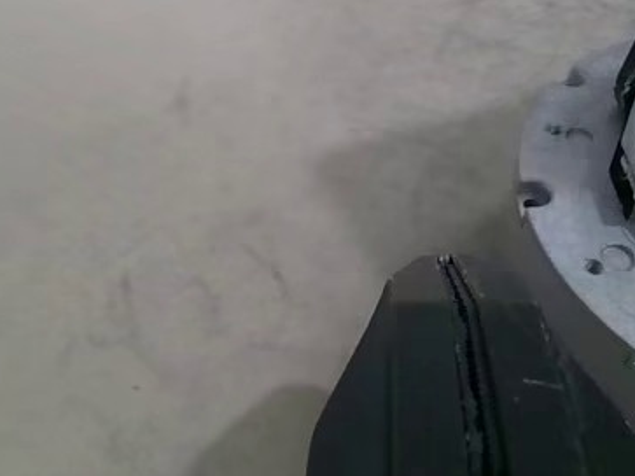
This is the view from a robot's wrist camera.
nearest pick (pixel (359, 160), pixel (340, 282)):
Pixel (340, 282)
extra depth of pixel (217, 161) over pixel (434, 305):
7.5 cm
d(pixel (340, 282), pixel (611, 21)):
12.2 cm
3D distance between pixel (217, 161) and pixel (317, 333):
5.1 cm
